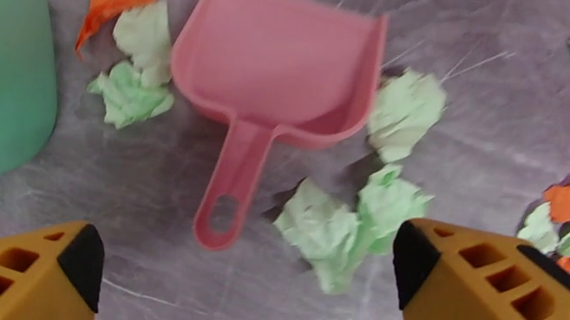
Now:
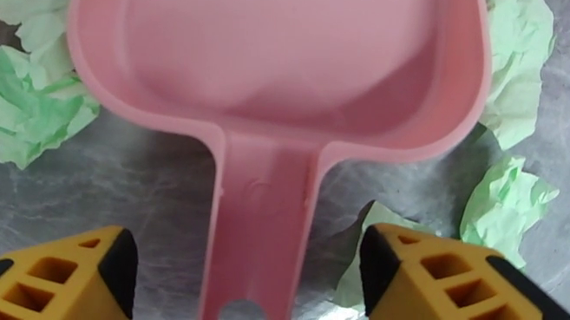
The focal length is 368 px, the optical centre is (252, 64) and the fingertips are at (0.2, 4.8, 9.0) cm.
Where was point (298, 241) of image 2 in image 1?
[257, 166]
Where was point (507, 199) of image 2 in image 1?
[388, 193]
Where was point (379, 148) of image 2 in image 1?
[302, 131]
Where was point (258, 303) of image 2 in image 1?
[235, 194]
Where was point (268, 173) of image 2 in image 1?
[251, 139]
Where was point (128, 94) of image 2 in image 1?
[192, 96]
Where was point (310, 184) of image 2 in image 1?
[267, 141]
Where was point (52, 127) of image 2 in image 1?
[143, 109]
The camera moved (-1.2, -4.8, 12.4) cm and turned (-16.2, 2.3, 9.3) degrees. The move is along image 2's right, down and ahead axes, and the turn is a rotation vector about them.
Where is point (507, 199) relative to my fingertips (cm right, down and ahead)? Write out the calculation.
In image 1: (388, 193)
Lens distortion: too large to triangulate
Depth by eye ≈ 10.4 cm
Right of the camera ≈ 9.6 cm
Down from the camera ≈ 5.1 cm
Offset = (right, down, depth) - fingertips = (9.6, 5.1, 10.4) - (0.2, 4.8, 9.0) = (9.4, 0.3, 1.4) cm
Between the fingers? no
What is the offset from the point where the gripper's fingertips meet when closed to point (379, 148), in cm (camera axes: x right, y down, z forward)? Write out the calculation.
In image 1: (302, 131)
Lens distortion: small
Without the rotation = (302, 131) rotated by (16.2, -2.3, -9.3) degrees = (288, 19)
Parallax in y = 19 - 148 = -129 px
Pixels from centre = 19 - 64 = -45 px
Depth = (focal length * move down - pixels from centre * move ahead) / parallax = (368 * (-4.8) - (-45) * 12.4) / (-129) = (-1766.4 - (-558)) / (-129) = -1208.4 / (-129) = 9.4 cm
Right of the camera ≈ 3.5 cm
Down from the camera ≈ 2.3 cm
Offset = (right, down, depth) - fingertips = (3.5, 2.3, 9.4) - (0.2, 4.8, 9.0) = (3.3, -2.5, 0.4) cm
Between the fingers? no
